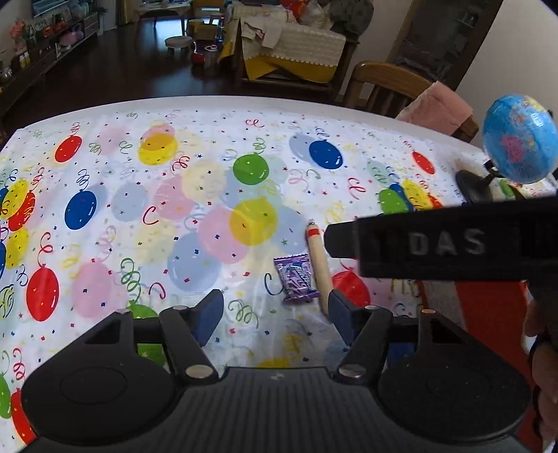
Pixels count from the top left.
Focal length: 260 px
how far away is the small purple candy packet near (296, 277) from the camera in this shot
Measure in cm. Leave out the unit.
20.5

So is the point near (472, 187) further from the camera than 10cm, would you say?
Yes

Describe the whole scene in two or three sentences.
A table is covered with a white cloth printed with colourful balloons, and a small purple item with a white pattern lies on it beside a thin tan stick-like item. Black gripper parts fill the bottom and right of the view, with part of a hand at the right edge. Behind the table are wooden chairs, a cloth-covered table and a dark floor.

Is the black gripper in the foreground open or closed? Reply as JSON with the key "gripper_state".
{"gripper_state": "open"}

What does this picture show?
It shows a black gripper held over a table with a colourful balloon-patterned cloth, where a small purple item and a thin tan stick-like item lie side by side.

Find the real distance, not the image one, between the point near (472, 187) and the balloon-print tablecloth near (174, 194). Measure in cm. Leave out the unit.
43.1

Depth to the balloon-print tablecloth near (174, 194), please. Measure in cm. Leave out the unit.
22.9

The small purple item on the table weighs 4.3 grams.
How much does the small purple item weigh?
The small purple item weighs 4.3 grams.

